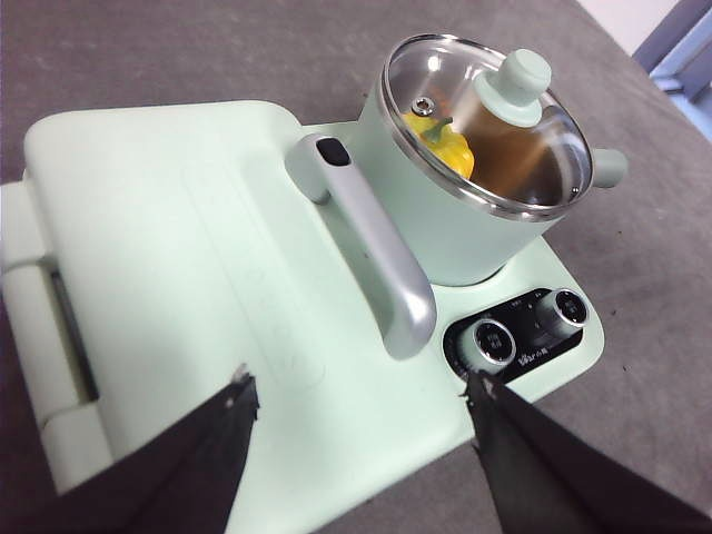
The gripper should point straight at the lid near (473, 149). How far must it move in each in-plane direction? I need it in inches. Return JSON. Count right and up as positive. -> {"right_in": 3.3, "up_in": 0.8}
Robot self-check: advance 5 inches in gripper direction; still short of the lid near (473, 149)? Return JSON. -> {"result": true}
